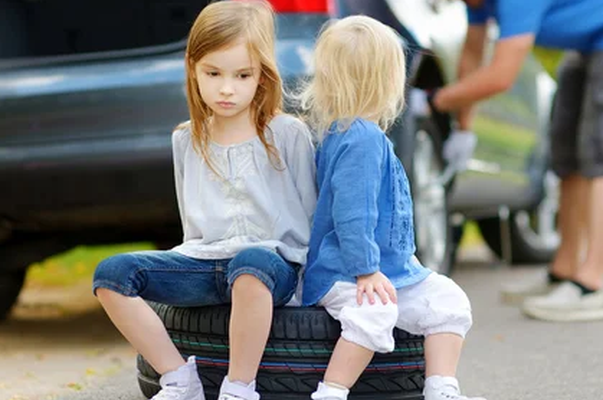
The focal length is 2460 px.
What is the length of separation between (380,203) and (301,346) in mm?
391

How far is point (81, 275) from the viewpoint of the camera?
14500 mm

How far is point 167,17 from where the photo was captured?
9.72 meters

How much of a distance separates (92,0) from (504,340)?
8.21 feet

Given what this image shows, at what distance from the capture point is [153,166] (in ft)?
24.5

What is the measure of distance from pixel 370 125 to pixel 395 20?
2619mm

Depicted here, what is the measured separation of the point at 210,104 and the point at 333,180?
41 centimetres

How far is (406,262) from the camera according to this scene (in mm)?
5874

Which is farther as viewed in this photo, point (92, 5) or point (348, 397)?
point (92, 5)

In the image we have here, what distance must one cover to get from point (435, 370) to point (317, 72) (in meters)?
0.77

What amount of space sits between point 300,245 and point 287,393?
0.40 m

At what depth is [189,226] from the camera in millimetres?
6117

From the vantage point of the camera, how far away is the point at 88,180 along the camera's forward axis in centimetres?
760

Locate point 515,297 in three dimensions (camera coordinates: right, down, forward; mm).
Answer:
(929, 421, 10645)

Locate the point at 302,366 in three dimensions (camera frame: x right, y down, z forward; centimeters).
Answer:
(0, 39, 577)

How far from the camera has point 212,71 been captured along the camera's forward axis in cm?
596

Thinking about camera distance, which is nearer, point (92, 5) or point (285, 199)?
point (285, 199)

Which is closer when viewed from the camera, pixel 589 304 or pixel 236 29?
pixel 236 29

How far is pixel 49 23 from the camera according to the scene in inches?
404

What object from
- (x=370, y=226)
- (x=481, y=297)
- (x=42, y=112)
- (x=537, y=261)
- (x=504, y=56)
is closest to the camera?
(x=370, y=226)

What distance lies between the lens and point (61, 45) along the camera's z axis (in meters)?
10.2

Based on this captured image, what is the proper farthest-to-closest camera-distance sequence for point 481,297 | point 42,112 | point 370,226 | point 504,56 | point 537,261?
point 537,261 > point 481,297 > point 504,56 > point 42,112 > point 370,226

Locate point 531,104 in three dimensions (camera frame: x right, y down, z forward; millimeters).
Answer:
(1179, -490, 12573)
